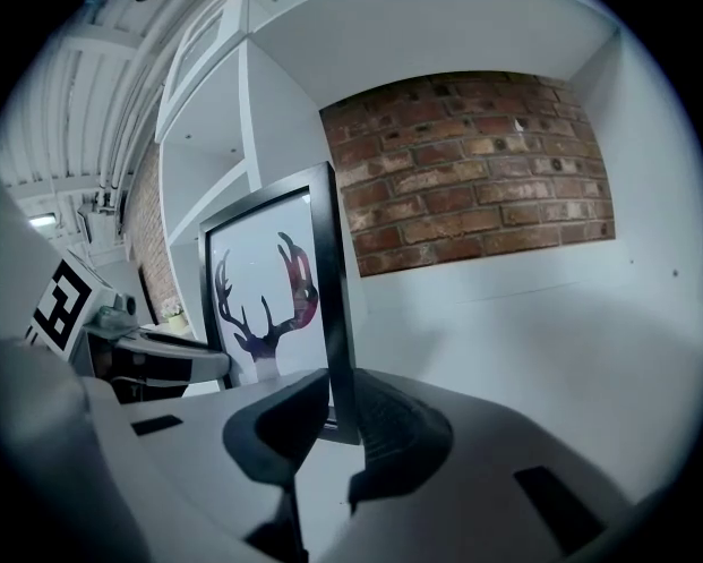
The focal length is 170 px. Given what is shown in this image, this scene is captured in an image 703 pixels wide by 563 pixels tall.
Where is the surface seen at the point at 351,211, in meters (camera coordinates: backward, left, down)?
(-0.417, -0.001, -0.179)

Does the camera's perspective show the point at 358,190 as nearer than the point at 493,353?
No

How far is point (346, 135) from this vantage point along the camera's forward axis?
366 mm

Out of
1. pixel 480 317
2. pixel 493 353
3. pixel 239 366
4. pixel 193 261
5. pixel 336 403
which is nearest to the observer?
pixel 336 403

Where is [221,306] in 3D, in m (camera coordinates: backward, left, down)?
(-0.128, 0.116, 0.022)

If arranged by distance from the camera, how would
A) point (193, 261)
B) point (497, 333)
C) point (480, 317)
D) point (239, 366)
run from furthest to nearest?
1. point (193, 261)
2. point (480, 317)
3. point (497, 333)
4. point (239, 366)

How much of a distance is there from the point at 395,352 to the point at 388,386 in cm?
13.6

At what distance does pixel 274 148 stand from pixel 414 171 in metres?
0.327

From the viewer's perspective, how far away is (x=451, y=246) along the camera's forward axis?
36.7 centimetres

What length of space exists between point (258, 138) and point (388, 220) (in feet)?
1.063

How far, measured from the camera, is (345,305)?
0.107 metres

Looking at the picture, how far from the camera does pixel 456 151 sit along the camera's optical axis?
1.014 ft

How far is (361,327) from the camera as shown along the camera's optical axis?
0.300 metres

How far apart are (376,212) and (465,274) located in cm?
24.4

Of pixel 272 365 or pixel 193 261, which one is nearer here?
pixel 272 365

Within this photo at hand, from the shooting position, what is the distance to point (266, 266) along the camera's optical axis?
11.6cm

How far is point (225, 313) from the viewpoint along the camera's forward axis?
12.7 centimetres

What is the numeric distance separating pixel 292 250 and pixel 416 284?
10.92 inches

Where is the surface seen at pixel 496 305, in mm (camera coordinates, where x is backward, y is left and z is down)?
(-248, -254, 40)

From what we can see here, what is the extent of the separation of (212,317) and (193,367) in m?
0.050

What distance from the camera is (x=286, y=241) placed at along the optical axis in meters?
0.112

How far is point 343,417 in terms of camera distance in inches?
4.04
